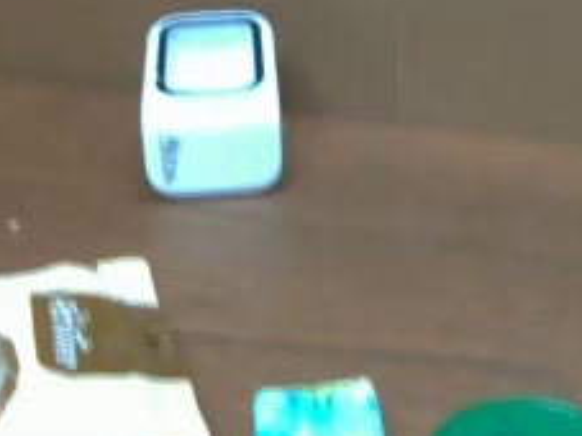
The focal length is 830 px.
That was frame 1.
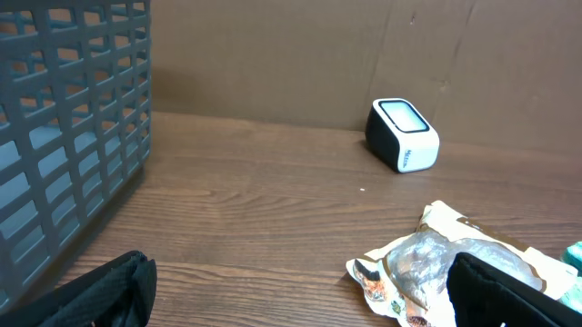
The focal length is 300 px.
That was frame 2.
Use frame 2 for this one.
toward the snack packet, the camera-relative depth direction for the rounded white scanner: closer
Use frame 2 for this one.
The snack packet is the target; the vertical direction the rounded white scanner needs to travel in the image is down.
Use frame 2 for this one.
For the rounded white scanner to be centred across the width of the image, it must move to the left.
